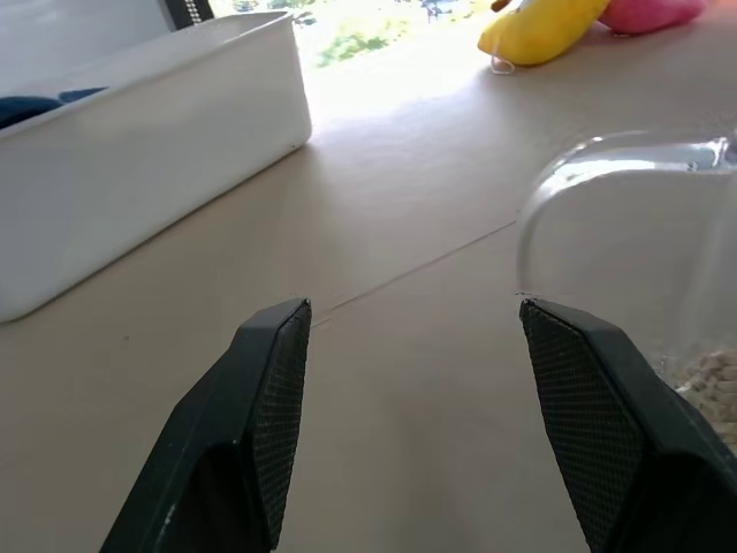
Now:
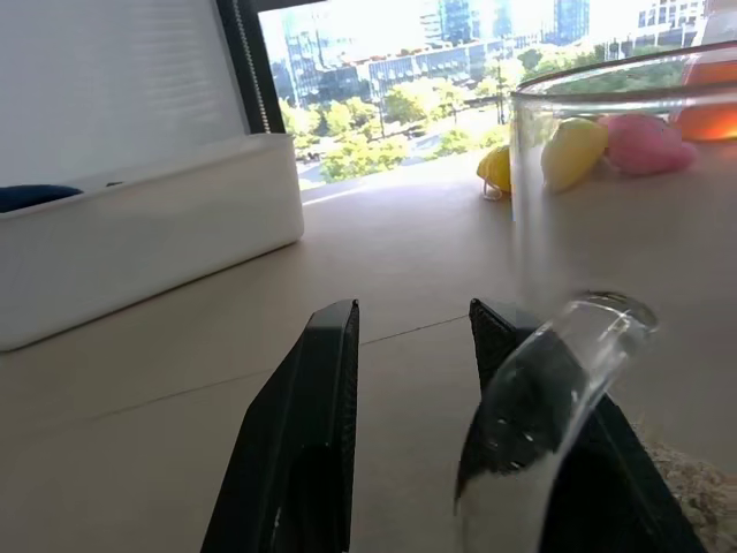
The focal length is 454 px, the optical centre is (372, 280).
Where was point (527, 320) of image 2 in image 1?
on the gripper
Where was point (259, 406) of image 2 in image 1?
on the gripper
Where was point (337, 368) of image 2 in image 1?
on the gripper
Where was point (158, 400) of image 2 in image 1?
hidden
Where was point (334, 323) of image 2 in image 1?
on the gripper
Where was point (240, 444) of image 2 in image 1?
on the gripper
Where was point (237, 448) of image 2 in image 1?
on the gripper
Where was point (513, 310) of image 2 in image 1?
on the gripper
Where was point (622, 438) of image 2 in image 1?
on the gripper
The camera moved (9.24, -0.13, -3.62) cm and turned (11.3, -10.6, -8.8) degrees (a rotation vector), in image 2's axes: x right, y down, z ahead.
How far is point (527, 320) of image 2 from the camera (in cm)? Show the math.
Same point in image 1: it moves with the camera, so can't triangulate
Depth by eye ≈ 8.3 cm
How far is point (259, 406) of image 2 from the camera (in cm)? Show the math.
Same point in image 1: it moves with the camera, so can't triangulate
Depth by eye ≈ 6.7 cm
